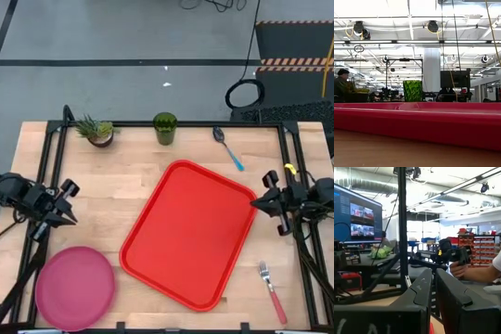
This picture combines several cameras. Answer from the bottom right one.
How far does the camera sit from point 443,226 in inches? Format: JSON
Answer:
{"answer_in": 223.1}
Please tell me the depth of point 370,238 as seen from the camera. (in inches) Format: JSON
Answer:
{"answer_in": 57.8}
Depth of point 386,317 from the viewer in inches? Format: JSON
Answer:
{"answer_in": 1.4}
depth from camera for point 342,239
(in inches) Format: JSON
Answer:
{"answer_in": 43.5}
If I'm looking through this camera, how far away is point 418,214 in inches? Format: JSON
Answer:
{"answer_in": 220.1}
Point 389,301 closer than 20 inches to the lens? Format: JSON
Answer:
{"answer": false}
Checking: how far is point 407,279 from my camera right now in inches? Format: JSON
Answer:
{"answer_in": 32.6}
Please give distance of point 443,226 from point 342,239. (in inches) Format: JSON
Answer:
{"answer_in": 192.2}
